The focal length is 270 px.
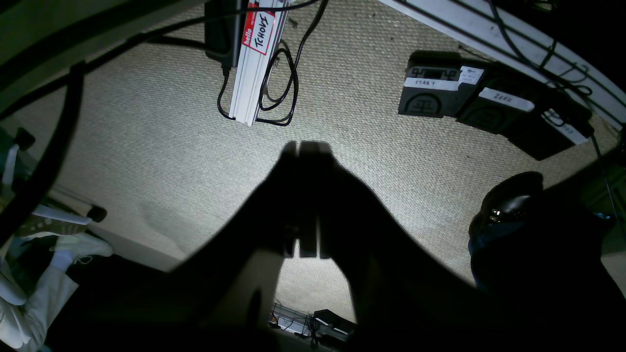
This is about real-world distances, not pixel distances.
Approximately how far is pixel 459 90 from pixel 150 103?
2.535ft

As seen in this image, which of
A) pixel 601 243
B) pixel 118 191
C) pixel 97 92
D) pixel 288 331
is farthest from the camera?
pixel 288 331

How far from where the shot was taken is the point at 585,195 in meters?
0.602

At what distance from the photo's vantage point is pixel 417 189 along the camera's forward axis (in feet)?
2.449

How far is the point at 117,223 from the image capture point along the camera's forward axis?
131.3cm

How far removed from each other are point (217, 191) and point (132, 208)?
51.6cm

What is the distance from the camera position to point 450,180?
2.300 ft

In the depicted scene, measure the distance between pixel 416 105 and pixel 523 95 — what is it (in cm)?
18.0

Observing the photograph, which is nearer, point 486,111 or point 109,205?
point 486,111

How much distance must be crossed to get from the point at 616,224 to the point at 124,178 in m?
1.475

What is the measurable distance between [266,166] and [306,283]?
776 millimetres

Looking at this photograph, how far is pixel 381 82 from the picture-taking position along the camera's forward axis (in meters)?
0.562

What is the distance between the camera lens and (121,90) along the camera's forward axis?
2.412 ft

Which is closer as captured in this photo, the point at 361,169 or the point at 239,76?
the point at 239,76

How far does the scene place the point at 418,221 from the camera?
2.751 feet

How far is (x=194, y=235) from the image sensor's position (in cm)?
123.4

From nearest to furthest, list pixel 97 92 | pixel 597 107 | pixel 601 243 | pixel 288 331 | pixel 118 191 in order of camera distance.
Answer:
1. pixel 597 107
2. pixel 601 243
3. pixel 97 92
4. pixel 118 191
5. pixel 288 331

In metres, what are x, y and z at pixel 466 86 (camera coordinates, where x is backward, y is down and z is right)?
(-0.518, -0.175, 0.296)

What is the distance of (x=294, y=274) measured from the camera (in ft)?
4.204

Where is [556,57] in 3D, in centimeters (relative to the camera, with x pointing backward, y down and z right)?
(-41.5, -18.6, 38.1)

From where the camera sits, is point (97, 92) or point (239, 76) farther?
point (97, 92)

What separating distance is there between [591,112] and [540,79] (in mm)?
147

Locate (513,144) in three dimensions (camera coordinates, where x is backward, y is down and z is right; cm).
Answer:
(-56.3, -6.7, 42.2)
